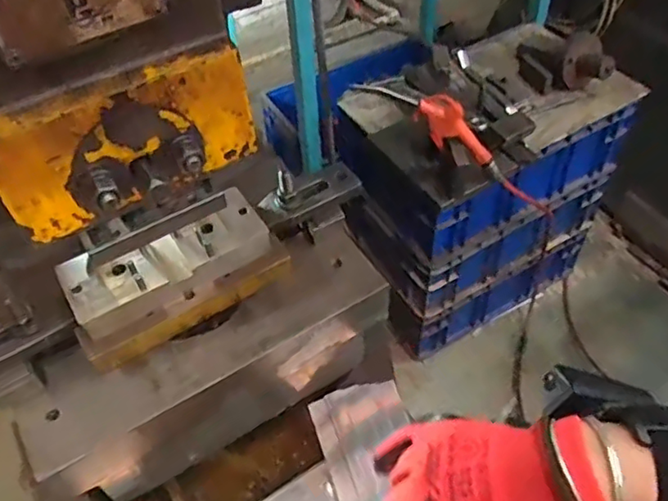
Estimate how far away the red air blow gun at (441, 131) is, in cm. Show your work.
Edges: (364, 84), (505, 183)
Real span ≈ 25.2 cm
Apparent span = √((505 − 364)² + (183 − 84)²) = 172 px
Focal length ≈ 600 px
Distance = focal length × real span ÷ apparent span = 600 × 25.2 ÷ 172 = 87.9 cm
